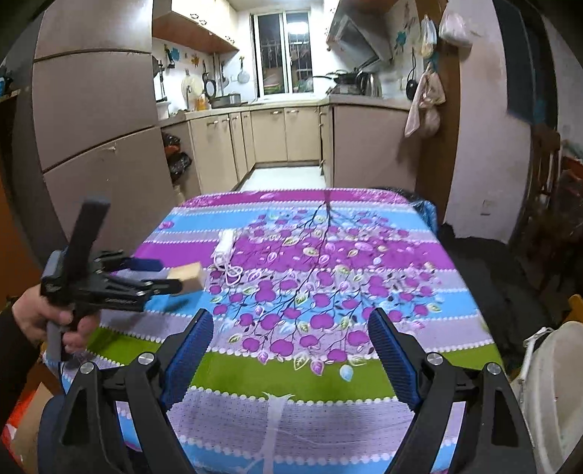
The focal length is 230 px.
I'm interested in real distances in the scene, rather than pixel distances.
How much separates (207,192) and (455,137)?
1484 mm

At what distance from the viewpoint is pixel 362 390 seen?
17.0 centimetres

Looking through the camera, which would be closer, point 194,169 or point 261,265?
point 261,265

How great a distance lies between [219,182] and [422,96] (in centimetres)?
146.4

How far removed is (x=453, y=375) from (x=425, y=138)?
1303 millimetres

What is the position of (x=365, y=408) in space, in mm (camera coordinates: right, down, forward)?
(65, 149, 154)

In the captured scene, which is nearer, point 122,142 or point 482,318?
point 482,318

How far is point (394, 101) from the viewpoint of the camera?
0.977 meters

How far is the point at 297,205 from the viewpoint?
50.0 centimetres

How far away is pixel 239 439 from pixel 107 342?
220mm

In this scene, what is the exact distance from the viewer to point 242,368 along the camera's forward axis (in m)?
0.198

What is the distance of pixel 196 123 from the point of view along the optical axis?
122.3 cm

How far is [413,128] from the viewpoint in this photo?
2.972 ft

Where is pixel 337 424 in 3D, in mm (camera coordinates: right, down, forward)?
(39, 157, 144)

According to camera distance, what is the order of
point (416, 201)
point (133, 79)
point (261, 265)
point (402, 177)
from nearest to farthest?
point (261, 265) < point (133, 79) < point (416, 201) < point (402, 177)

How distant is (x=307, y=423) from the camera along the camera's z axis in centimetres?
14.8

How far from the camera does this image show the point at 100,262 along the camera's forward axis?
208 mm
